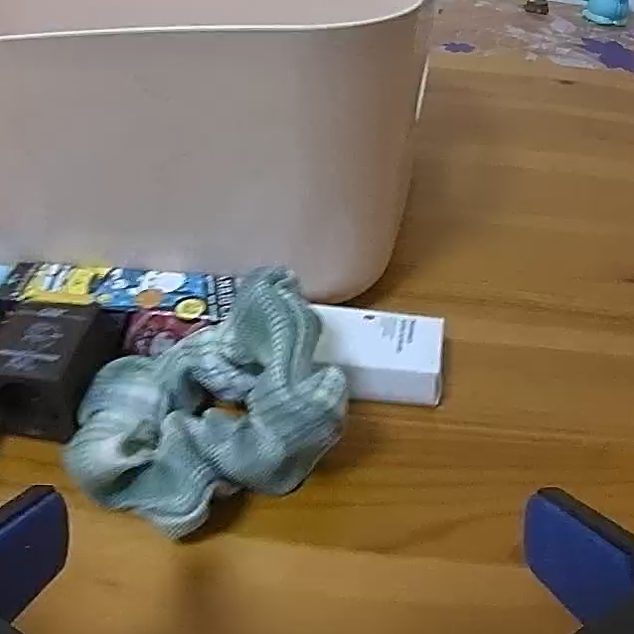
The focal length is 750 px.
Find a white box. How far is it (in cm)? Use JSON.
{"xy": [391, 356], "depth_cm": 24.7}
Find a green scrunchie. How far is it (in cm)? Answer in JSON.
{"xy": [212, 420], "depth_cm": 21.7}
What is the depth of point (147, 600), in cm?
19.5
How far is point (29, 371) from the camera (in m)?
0.223
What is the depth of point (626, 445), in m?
0.231
